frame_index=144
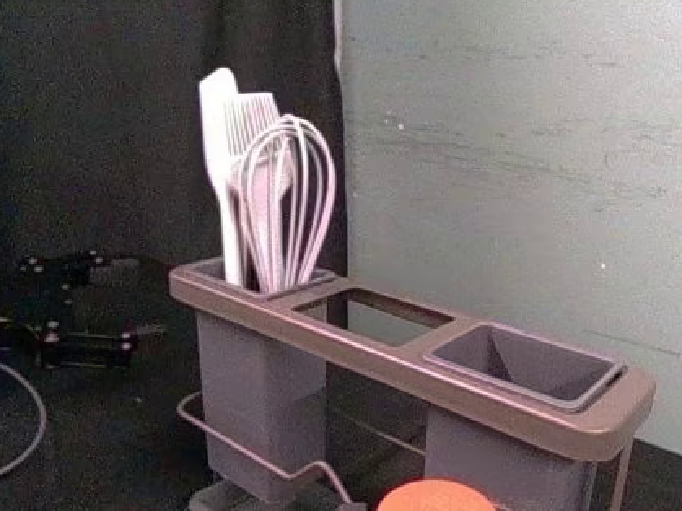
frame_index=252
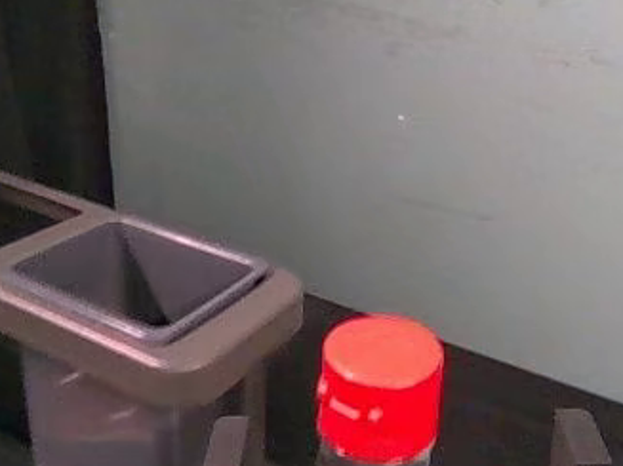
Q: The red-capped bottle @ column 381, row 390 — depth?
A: 17 cm.
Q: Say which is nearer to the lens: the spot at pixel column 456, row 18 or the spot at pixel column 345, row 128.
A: The spot at pixel column 456, row 18.
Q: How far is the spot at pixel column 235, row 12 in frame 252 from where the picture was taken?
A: 83 cm.
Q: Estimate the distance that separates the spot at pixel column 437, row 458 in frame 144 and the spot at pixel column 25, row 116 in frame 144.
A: 72 cm.
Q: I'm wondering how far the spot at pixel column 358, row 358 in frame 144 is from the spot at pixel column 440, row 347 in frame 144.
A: 3 cm.
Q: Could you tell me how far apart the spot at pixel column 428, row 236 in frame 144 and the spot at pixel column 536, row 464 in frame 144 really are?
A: 73 cm.
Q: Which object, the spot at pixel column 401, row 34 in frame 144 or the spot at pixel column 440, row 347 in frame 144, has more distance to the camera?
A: The spot at pixel column 401, row 34 in frame 144.
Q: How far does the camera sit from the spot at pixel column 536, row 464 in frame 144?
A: 22 cm.
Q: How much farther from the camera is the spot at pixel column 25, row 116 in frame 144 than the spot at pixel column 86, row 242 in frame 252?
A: 55 cm.
